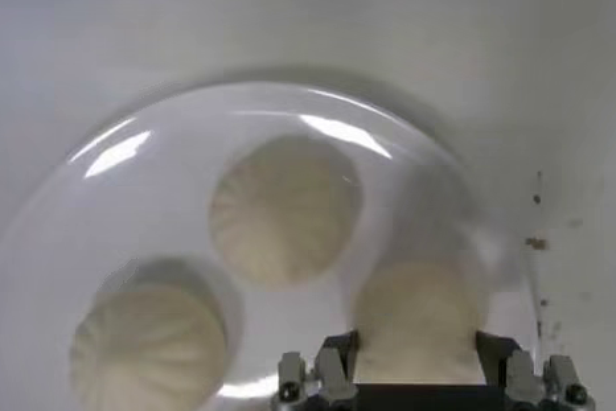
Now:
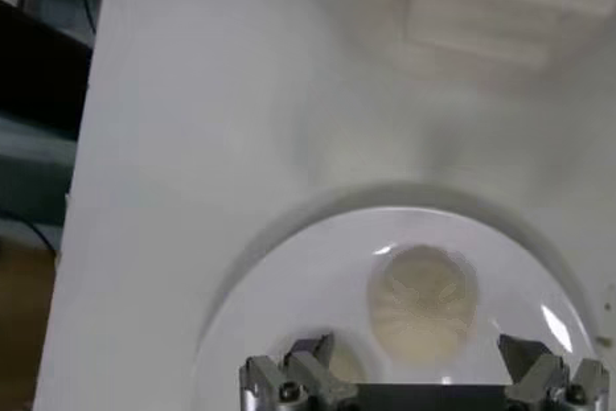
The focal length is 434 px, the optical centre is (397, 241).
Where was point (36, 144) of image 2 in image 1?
out of view
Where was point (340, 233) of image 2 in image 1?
[166, 131]
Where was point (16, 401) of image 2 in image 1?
out of view
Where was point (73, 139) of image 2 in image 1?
out of view
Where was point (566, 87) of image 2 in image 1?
out of view
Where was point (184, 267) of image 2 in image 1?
out of view
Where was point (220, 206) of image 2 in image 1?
[17, 118]
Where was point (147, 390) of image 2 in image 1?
out of view
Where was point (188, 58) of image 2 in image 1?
out of view
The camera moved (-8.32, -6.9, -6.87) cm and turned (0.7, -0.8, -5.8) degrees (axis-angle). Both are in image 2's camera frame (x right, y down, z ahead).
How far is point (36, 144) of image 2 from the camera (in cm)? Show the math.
Same point in image 1: out of view, so can't triangulate
Estimated depth ≈ 80.1 cm
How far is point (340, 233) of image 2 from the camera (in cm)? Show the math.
Same point in image 1: (166, 131)
Lens distortion: small
Corrected for the turn = (166, 131) rotated by (-0.7, 0.8, 5.8) degrees = (186, 115)
Disparity in x = 186 - 340 = -154 px
Pixels from centre = 186 - 397 = -211 px
Depth = (focal length · move right - pixels from centre · move ahead) / disparity = (434 · (-8.32) - (-211) · (-6.87)) / (-154) = (-3610.88 - 1449.57) / (-154) = -5060.45 / (-154) = 32.9 cm
